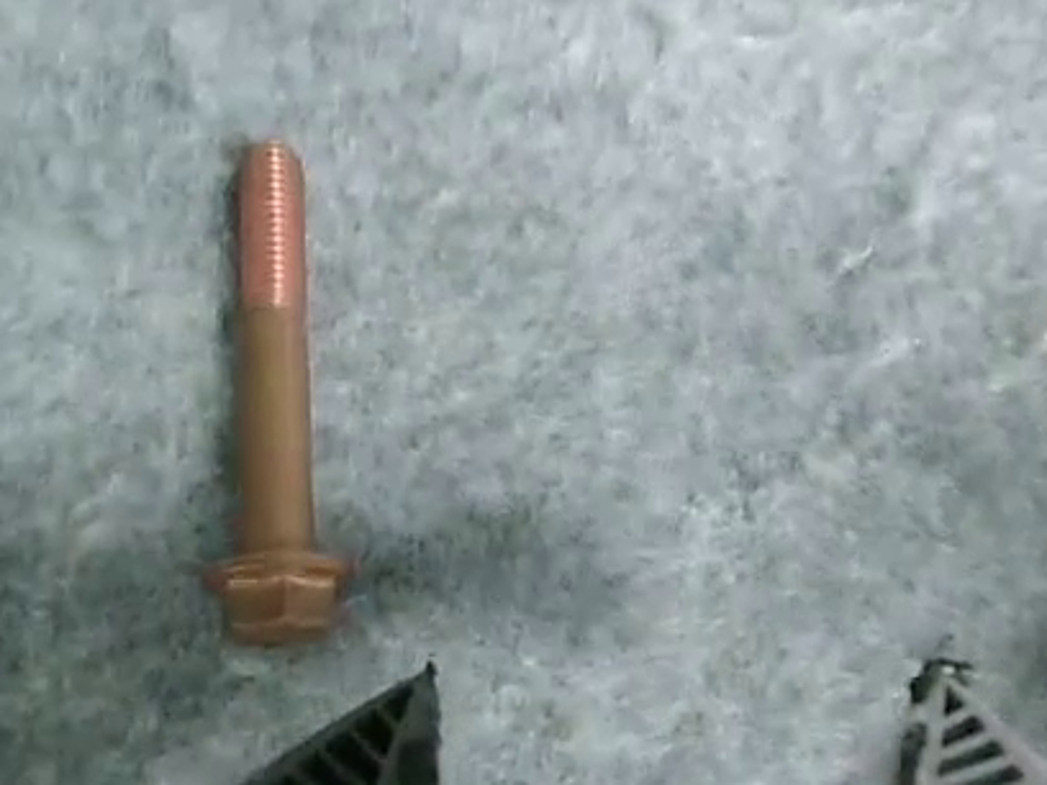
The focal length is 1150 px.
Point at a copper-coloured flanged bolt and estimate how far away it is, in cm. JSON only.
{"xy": [280, 586], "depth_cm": 15.3}
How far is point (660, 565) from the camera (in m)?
0.175
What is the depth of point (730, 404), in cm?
18.3
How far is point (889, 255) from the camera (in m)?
0.193
